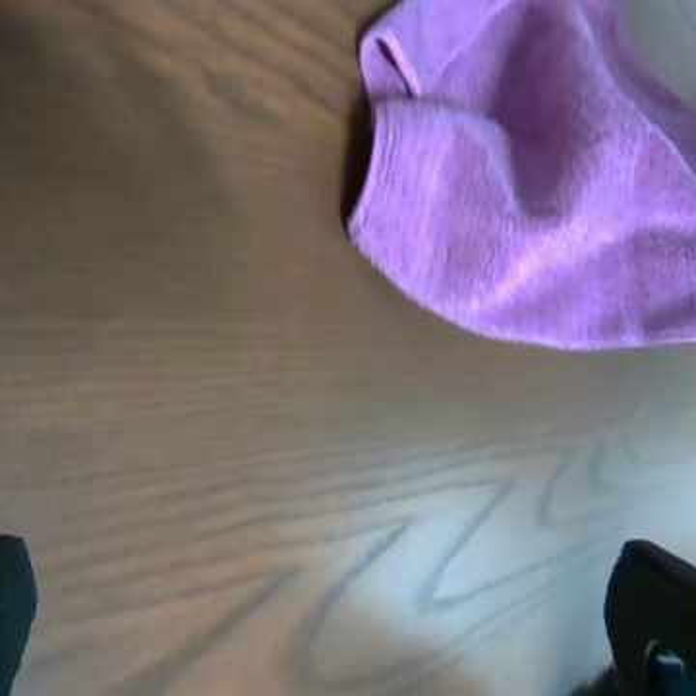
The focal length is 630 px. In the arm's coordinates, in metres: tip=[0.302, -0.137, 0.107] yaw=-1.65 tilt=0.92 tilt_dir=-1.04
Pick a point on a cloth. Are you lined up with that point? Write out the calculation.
Cloth: at (555, 215)
Going straight down, the gripper lands at: (2, 469)
Error right in the image ≈ 0.229 m
Error up in the image ≈ 0.103 m
Image right, in the arm's axes = (cos(yaw), sin(yaw)) = (cos(-1.65), sin(-1.65)) = (-0.079, -0.997)
Image up, in the arm's axes = (-sin(yaw), cos(yaw)) = (0.997, -0.079)
Move = error right × image right + error up × image up = 0.229 × (-0.079, -0.997) + 0.103 × (0.997, -0.079) = (0.085, -0.236) m
New position = tip + move = (0.302, -0.137) + (0.085, -0.236) = (0.387, -0.373) m
Length of the move = √(0.085² + (-0.236)²) = 0.251 m
Lined up (within 0.02 m)? 0.251 ≥ 0.02, so no
